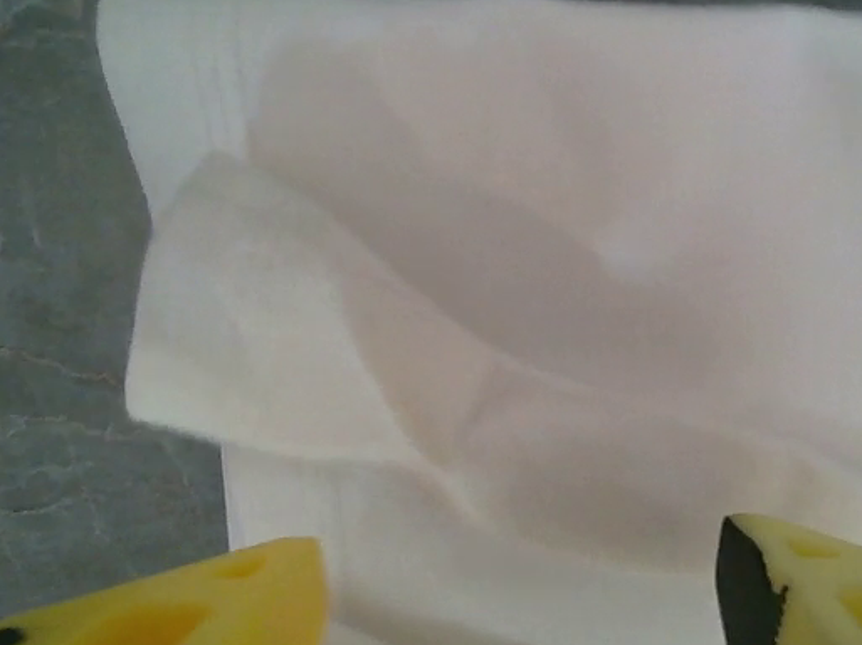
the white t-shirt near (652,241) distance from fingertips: 0.06m
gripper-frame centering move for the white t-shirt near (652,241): 0.02m right, then 0.03m up
